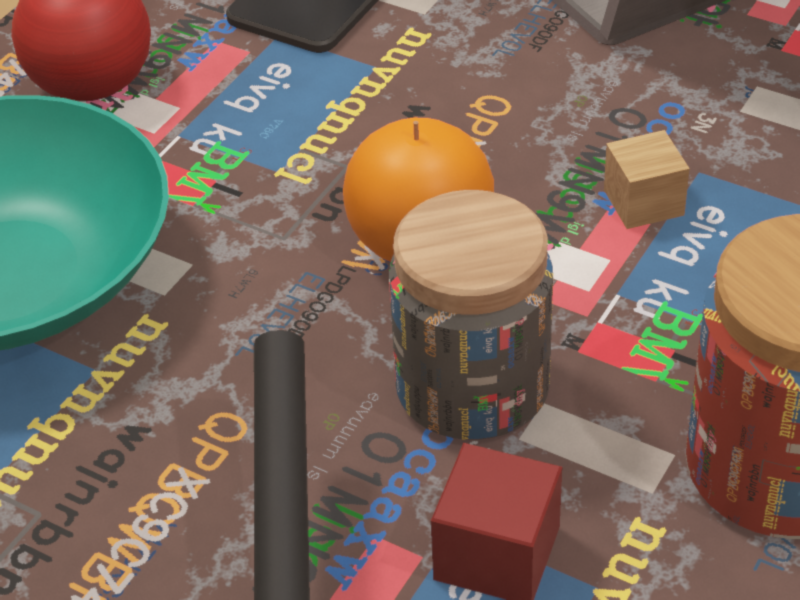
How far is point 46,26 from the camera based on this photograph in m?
0.915

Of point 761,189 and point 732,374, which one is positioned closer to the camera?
point 732,374

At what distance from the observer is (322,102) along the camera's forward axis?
955 millimetres

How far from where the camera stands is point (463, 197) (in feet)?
2.458

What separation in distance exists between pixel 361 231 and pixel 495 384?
5.01 inches

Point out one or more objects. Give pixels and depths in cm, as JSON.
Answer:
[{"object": "jar", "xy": [471, 314], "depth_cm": 71.7}]

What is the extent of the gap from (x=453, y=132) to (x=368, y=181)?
50 millimetres

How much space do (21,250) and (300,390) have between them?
228 millimetres

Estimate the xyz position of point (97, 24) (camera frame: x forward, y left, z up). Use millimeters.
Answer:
(916, 163, 148)

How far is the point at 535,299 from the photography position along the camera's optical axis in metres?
0.728

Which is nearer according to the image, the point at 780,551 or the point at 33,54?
the point at 780,551

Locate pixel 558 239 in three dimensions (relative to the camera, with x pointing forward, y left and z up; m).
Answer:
(0.869, -0.081, 0.031)

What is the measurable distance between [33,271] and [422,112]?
0.763ft

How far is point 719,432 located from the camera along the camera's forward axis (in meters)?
0.705

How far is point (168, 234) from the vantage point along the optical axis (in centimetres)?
88.4

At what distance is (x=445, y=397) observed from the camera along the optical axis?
75.3 cm

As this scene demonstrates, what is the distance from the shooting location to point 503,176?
2.969 feet

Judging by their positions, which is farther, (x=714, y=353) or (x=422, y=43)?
(x=422, y=43)
